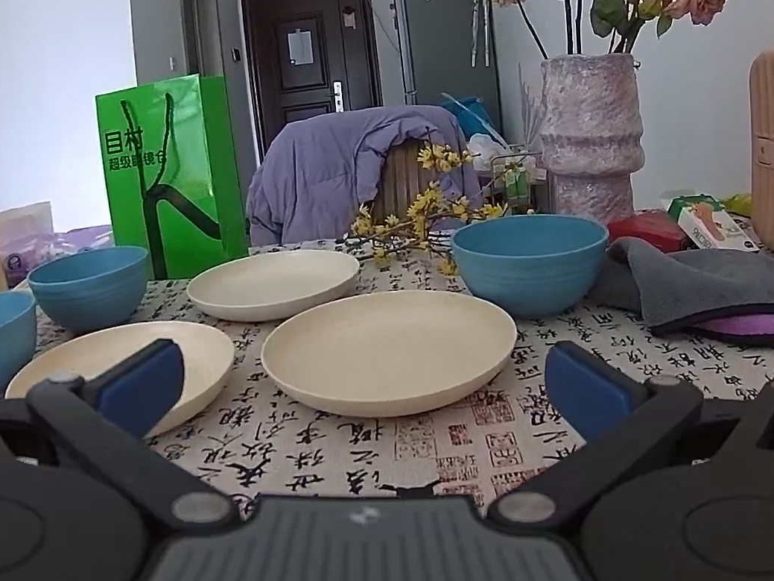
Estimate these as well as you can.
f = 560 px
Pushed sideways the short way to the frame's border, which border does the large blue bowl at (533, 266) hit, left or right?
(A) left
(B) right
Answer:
(B)
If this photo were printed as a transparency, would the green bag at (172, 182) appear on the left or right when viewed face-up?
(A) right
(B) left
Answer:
(B)
